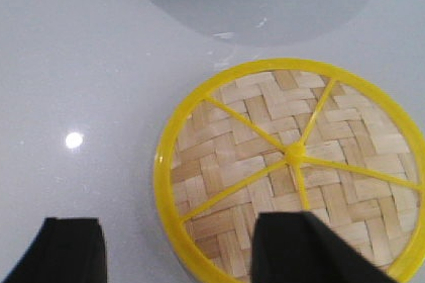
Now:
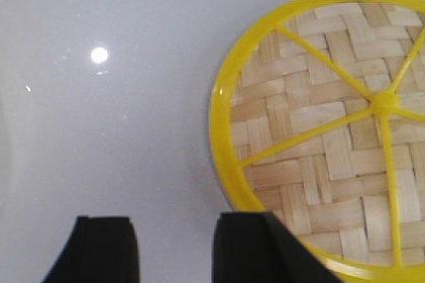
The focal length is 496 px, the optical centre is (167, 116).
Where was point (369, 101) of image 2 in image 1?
[284, 153]
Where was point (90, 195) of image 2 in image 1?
hidden
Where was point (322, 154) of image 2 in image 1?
[249, 202]
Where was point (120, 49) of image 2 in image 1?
[73, 129]
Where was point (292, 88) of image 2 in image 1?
[220, 148]
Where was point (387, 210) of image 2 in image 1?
hidden
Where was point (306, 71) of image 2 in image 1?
[230, 132]
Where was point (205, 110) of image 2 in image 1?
[150, 175]
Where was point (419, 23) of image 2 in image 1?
[322, 84]
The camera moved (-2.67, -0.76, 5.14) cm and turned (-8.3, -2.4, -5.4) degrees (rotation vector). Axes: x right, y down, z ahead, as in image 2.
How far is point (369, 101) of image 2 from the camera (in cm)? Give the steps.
In image 1: (284, 153)
Lens distortion: small
Corrected for the turn = (284, 153) rotated by (8.3, 2.4, 5.4) degrees = (305, 93)
Shift in x = 305 - 369 = -64 px
Pixels from centre = 305 - 167 = 138 px
Depth = (focal length × move right - pixels from centre × move ahead) / shift = (496 × (-2.67) - 138 × 5.14) / (-64) = (-1324.32 - 709.32) / (-64) = -2033.64 / (-64) = 31.8 cm
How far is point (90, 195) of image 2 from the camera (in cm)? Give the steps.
In image 1: hidden, so can't triangulate
Depth by eye ≈ 35.5 cm
